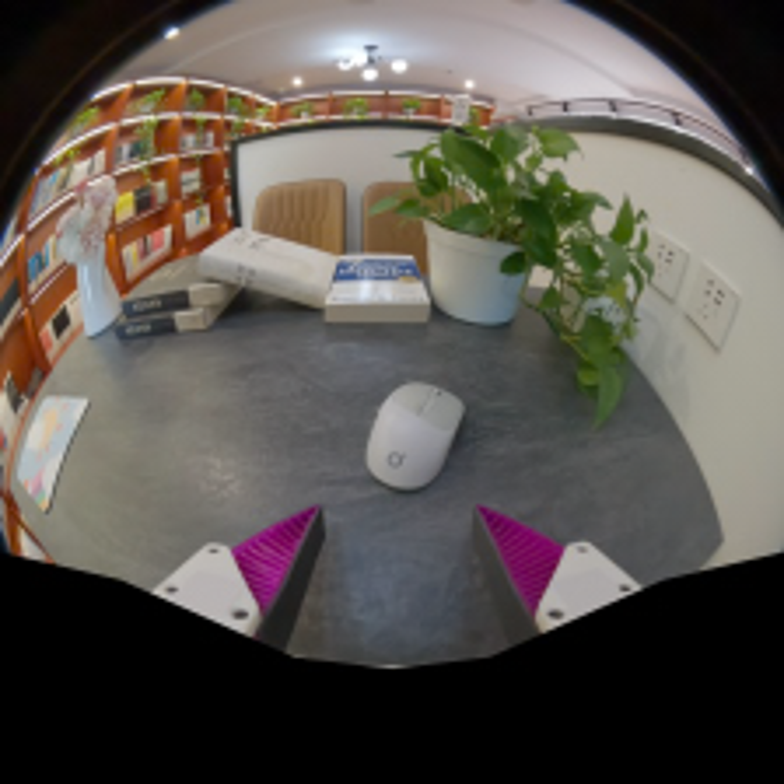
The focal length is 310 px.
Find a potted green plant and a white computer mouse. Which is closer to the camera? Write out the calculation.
Potted green plant: pixel (519, 215), depth ~ 25.0 cm
White computer mouse: pixel (411, 435), depth ~ 22.2 cm
Comparison: 22.2 < 25.0
Closer: white computer mouse
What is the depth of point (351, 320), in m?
0.400
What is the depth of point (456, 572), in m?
0.180
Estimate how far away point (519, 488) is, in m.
0.229
